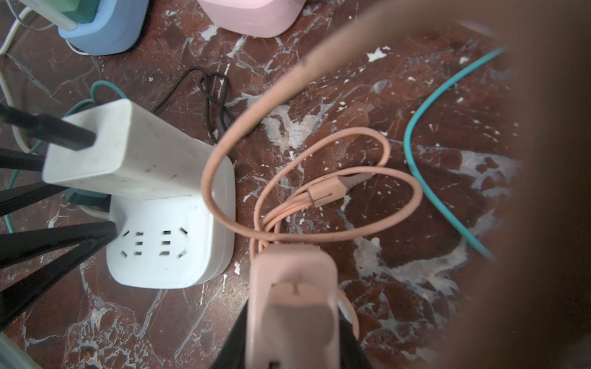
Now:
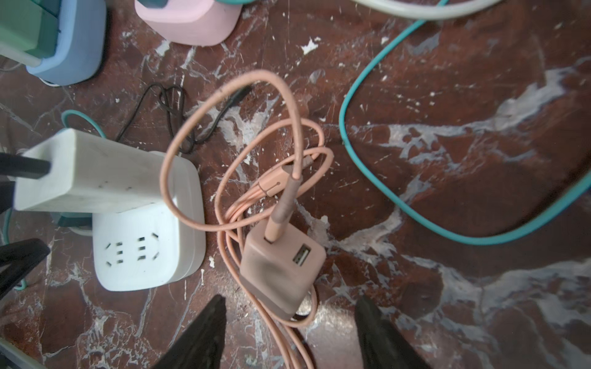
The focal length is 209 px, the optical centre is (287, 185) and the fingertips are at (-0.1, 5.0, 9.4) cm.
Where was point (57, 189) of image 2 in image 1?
[101, 166]
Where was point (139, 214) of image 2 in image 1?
[169, 204]
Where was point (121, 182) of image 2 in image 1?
[168, 168]
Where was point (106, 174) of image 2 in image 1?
[155, 157]
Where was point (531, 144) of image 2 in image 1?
out of view
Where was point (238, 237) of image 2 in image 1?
[273, 246]
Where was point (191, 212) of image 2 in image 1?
[226, 211]
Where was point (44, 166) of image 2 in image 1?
[89, 137]
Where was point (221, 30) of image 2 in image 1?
[280, 23]
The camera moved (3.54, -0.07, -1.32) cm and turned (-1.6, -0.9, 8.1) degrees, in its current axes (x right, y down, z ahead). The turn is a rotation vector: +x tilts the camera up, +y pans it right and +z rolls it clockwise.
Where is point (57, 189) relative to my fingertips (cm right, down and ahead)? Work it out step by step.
Match in image 1: (101, 166)
Lens distortion: small
With the camera's turn undone = (101, 166) rotated by (1.6, 0.9, -8.1) degrees = (105, 186)
Disparity in x = 105 − 57 = 48 px
Pixels from centre = 105 − 287 = -182 px
Depth = (focal length × move right − pixels from centre × move ahead) ÷ disparity = (209 × 3.54 − (-182) × (-1.32)) ÷ 48 = (739.86 − 240.24) ÷ 48 = 499.62 ÷ 48 = 10.4 cm
Right of the camera = (x − centre x) × depth ÷ focal length = (57 − 287) × 10.4 ÷ 209 = -11.4 cm
Down from the camera = (y − centre y) × depth ÷ focal length = (189 − 185) × 10.4 ÷ 209 = 0.2 cm
From the fingertips = (right, down, depth) − fingertips = (-11.4, 0.2, 10.4) − (-0.1, 5.0, 9.4) = (-11.3, -4.8, 1.0) cm
Would closing now pinch that exact spot? no
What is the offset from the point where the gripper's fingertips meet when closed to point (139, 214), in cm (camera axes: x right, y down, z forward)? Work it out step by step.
Match in image 1: (169, 204)
Lens distortion: small
With the camera's turn undone = (169, 204) rotated by (1.6, 0.9, -8.1) degrees = (177, 214)
Disparity in x = 177 − 139 = 38 px
Pixels from centre = 177 − 287 = -110 px
Depth = (focal length × move right − pixels from centre × move ahead) ÷ disparity = (209 × 3.54 − (-110) × (-1.32)) ÷ 38 = (739.86 − 145.2) ÷ 38 = 594.66 ÷ 38 = 15.6 cm
Right of the camera ≈ -11.1 cm
Down from the camera ≈ 2.0 cm
From the fingertips = (right, down, depth) − fingertips = (-11.1, 2.0, 15.6) − (-0.1, 5.0, 9.4) = (-11.0, -3.0, 6.2) cm
Would closing now pinch that exact spot? no
